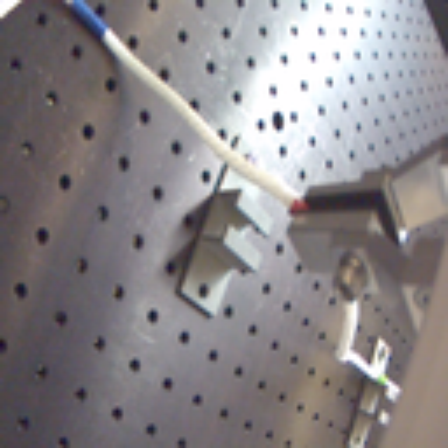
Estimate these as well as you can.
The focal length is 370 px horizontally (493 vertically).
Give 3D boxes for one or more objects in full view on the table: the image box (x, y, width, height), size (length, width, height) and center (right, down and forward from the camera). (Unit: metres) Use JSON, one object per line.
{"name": "gray plastic bracket", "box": [178, 172, 95, 143], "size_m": [0.068, 0.032, 0.029], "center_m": [0.003, 0.009, 0.224]}

